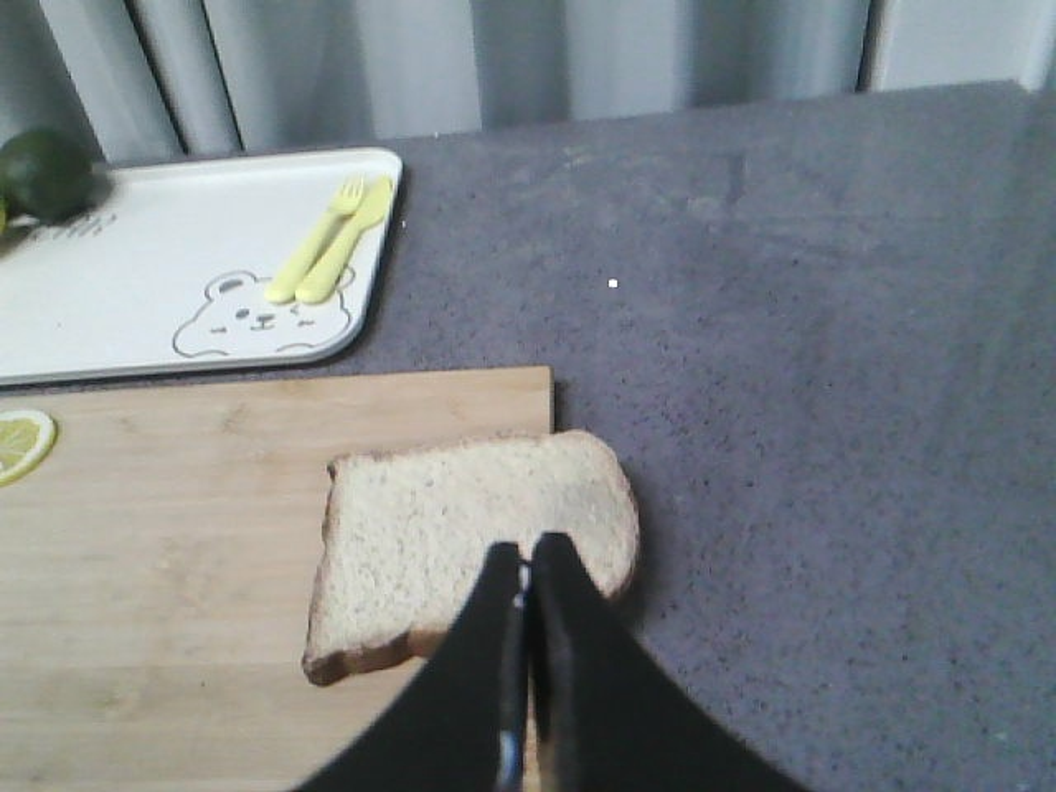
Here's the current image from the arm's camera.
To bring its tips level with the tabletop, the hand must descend 21.1 centimetres.
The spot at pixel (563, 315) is 0.0 centimetres above the tabletop.
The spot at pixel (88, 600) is 1.8 centimetres above the tabletop.
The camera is 31.2 centimetres above the tabletop.
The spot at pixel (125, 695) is 1.8 centimetres above the tabletop.
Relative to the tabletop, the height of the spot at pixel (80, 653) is 1.8 centimetres.
